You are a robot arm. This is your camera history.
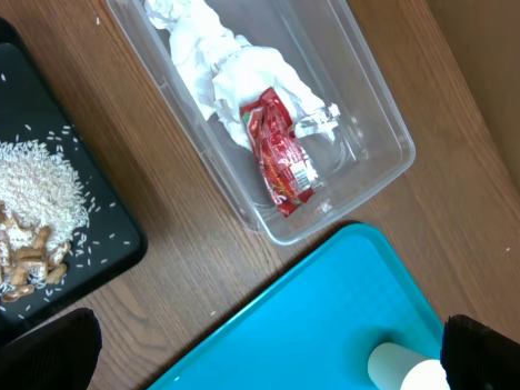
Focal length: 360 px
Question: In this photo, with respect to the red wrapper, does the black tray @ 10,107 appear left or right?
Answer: left

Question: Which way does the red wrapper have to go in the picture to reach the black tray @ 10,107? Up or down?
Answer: up

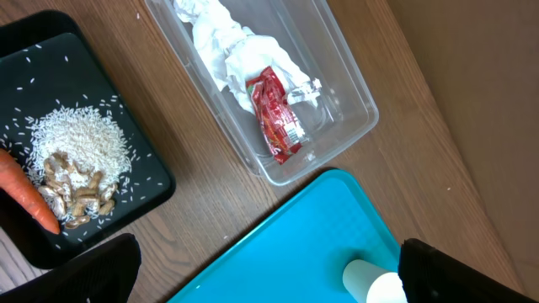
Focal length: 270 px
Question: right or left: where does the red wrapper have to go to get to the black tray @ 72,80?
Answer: left

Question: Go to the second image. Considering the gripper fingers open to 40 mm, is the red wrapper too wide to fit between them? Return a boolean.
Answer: true

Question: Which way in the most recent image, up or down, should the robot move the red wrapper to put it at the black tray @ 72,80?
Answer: up

